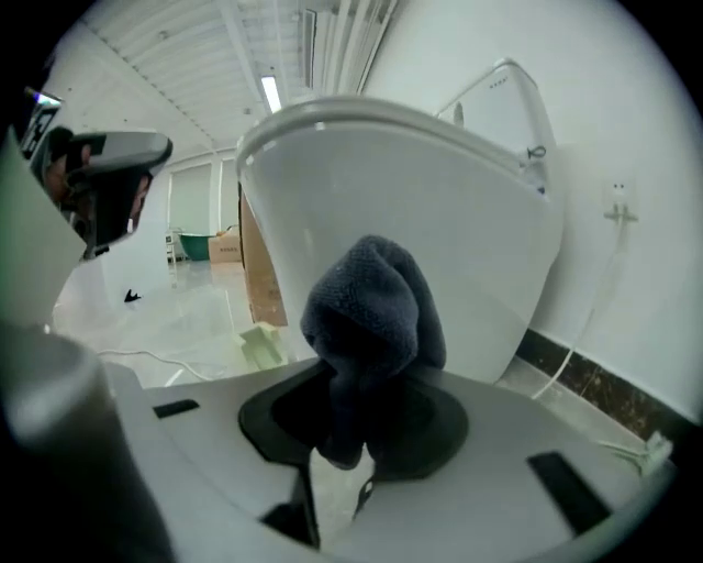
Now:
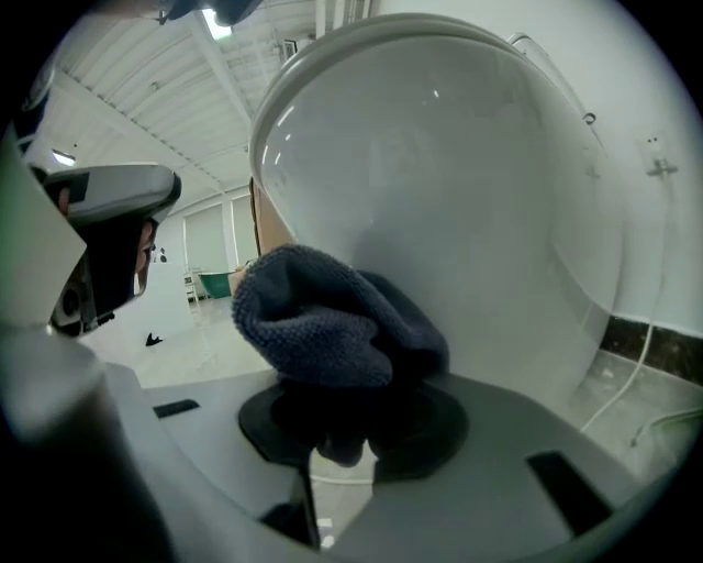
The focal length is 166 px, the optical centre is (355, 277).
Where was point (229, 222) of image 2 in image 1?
[216, 184]
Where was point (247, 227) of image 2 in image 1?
[234, 191]
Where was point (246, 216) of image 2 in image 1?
[234, 179]
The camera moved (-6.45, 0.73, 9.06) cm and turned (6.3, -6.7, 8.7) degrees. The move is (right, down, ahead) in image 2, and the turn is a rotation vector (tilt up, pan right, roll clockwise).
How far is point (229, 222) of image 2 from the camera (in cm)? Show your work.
Match in image 1: (216, 184)
Lens distortion: too large to triangulate
Estimated depth ≈ 359.4 cm
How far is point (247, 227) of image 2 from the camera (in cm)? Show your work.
Match in image 1: (234, 191)
Lens distortion: too large to triangulate
Estimated depth ≈ 371.2 cm
